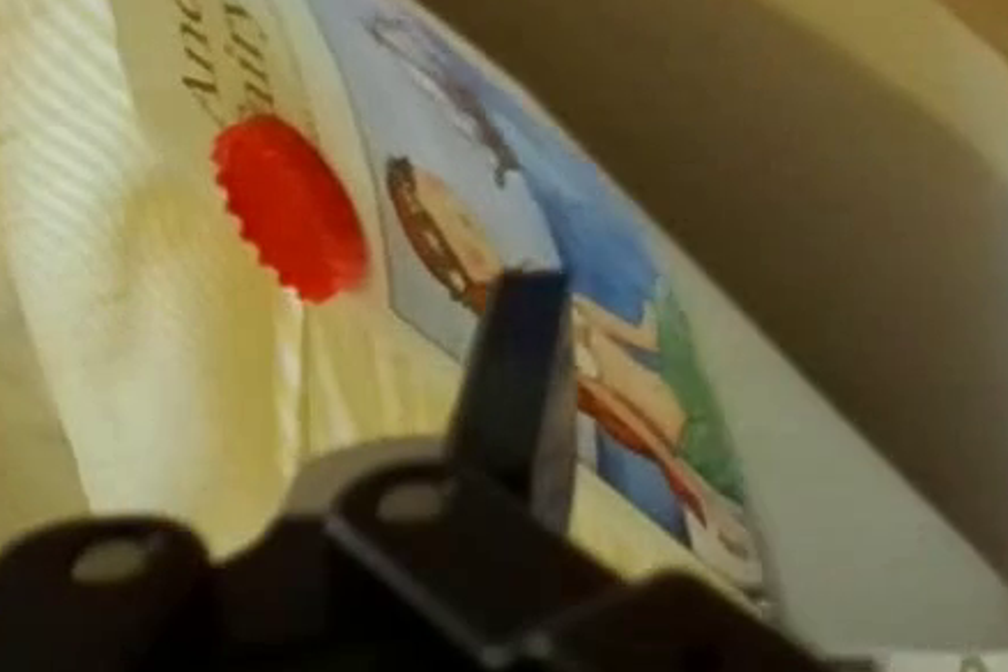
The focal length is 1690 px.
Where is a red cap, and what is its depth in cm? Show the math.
Position in the image: (281, 192)
Endpoints: (242, 123), (339, 290)
Size in pixels = √((339 - 242)² + (290 - 123)²) = 193 px
Physical size ≈ 3.0 cm
Distance = focal length × physical size / size in pixels = 1690 × 3.0 / 193 = 26.3 cm
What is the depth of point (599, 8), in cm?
17.6
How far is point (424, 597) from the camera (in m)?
0.10
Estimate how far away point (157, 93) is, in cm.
31.0
